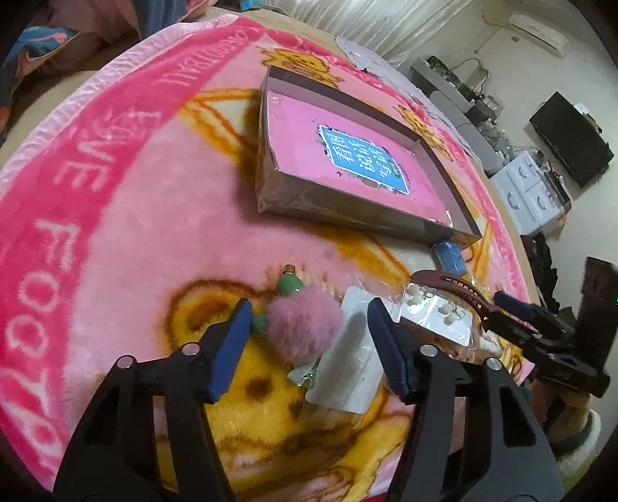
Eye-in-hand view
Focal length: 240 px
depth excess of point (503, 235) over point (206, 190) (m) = 0.33
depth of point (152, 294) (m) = 0.11
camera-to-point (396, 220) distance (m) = 0.19
